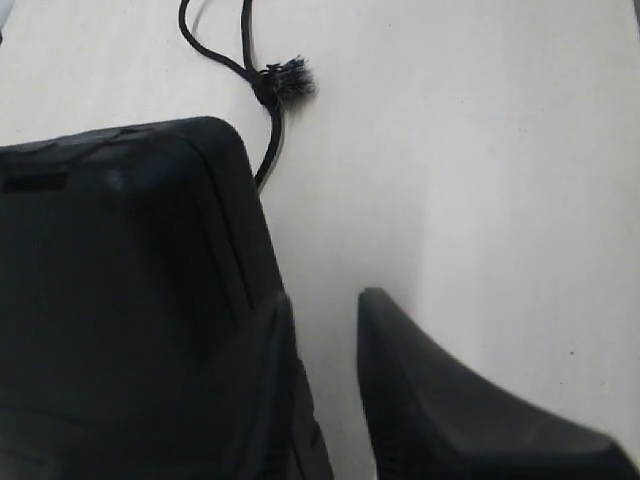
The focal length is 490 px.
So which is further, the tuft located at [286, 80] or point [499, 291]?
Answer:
The tuft located at [286, 80]
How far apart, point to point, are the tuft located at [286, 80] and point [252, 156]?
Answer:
6.7 cm
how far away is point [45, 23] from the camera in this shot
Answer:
63.3 cm
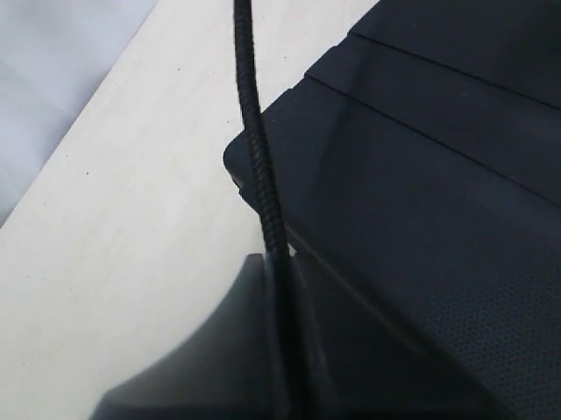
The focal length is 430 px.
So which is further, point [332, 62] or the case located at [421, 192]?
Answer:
Point [332, 62]
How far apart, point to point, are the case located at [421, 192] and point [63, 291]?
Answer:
29.8 cm
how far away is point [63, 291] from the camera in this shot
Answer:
34.9 cm
